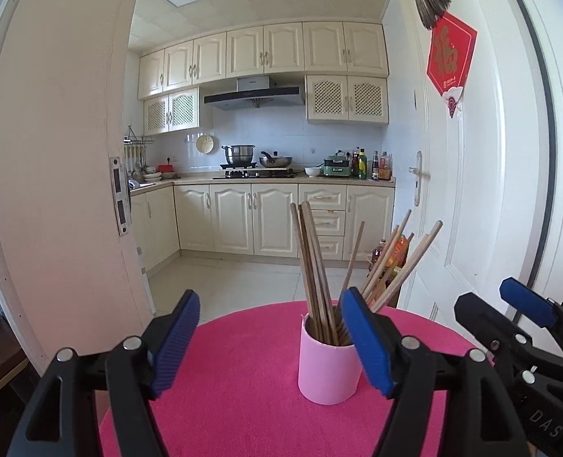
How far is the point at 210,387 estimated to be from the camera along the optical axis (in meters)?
0.309

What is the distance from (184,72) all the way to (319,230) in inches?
86.03

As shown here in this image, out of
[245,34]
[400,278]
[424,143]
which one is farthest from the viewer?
[245,34]

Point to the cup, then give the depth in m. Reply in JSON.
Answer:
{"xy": [327, 365], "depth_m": 0.256}

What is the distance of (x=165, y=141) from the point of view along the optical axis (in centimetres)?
273.6

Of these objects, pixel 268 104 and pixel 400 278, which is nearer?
pixel 400 278

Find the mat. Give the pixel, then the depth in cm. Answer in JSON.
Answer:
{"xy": [251, 403], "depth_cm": 28.7}

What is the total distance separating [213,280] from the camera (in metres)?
2.114

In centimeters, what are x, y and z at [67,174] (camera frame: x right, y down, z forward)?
(-30.3, -7.8, 25.6)

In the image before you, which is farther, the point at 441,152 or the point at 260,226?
the point at 260,226

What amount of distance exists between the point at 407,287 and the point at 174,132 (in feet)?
9.371

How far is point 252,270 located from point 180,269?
2.323 ft

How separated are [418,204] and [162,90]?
272.2 centimetres

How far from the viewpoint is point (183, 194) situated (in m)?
2.414

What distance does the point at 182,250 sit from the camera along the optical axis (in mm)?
2597

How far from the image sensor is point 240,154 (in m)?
2.481

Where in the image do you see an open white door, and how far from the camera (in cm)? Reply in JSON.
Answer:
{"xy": [475, 180], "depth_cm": 57.6}

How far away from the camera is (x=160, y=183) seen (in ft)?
7.231

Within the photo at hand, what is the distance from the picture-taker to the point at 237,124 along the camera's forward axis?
2602 millimetres

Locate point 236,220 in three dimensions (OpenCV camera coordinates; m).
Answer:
(-0.433, -0.081, 2.415)
